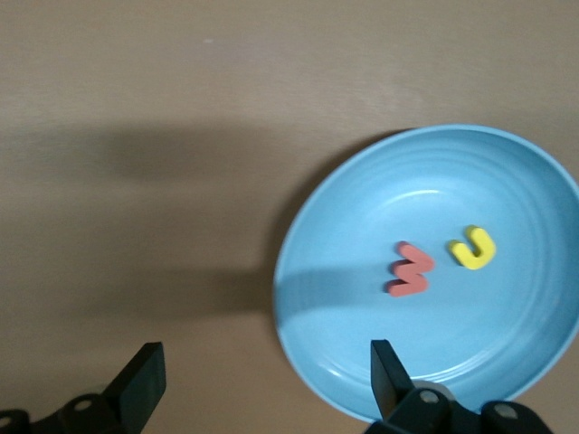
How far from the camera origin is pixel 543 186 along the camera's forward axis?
0.206 m

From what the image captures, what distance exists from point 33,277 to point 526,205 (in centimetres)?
30.8

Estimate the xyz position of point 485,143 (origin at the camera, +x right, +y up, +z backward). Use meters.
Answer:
(0.109, 0.042, -0.195)

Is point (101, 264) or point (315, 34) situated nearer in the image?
point (315, 34)

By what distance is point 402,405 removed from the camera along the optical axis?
10.1 centimetres

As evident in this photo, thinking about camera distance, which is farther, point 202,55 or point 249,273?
point 249,273

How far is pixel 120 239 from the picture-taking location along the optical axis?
21.2 centimetres

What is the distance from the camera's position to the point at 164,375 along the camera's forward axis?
0.149 m

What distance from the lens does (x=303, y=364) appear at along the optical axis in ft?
0.717

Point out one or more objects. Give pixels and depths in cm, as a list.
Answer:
- sky blue plate [434,272]: 22.6 cm
- yellow curved letter [483,256]: 21.7 cm

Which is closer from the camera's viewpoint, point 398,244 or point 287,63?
point 287,63

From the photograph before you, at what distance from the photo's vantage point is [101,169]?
0.660 ft

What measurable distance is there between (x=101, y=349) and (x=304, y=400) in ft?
0.468

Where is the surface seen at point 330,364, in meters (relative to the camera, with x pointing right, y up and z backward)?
(0.026, -0.097, -0.231)

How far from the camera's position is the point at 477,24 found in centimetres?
19.6

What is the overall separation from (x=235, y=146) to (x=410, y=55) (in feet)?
0.368

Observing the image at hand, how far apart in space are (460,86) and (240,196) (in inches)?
5.70

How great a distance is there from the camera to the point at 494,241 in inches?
8.79
